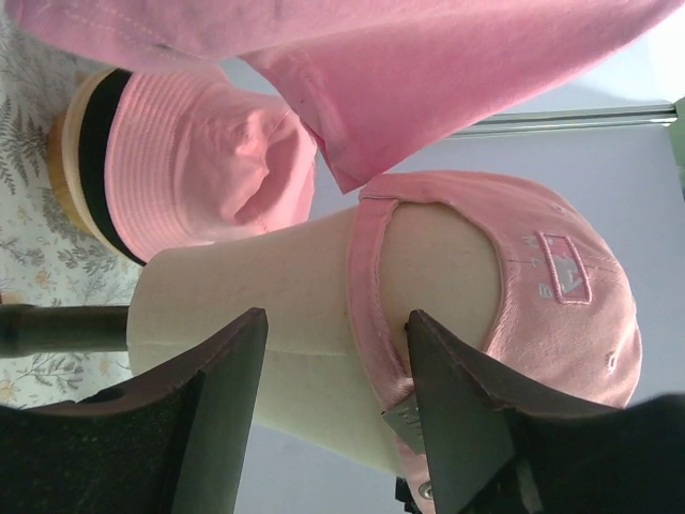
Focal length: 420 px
Along the camera's left-right direction, which way would the pink cap seen at <535, 278> have to move to get closer to the bucket hat seen at <203, 161>: right or left?
left
If I nudge the bucket hat seen at <203, 161> away from the pink cap seen at <535, 278>, which way does it travel in the photo, left or right?
left
By the rule that equal-sized things look smaller with distance, which of two equal-sized objects at these positions would seem largest, the bucket hat seen at <203, 161> or the pink cap seen at <535, 278>?
the pink cap
Looking from the bottom of the picture upward, is the pink cap seen at <535, 278> seen later than the bucket hat seen at <203, 161>?
no
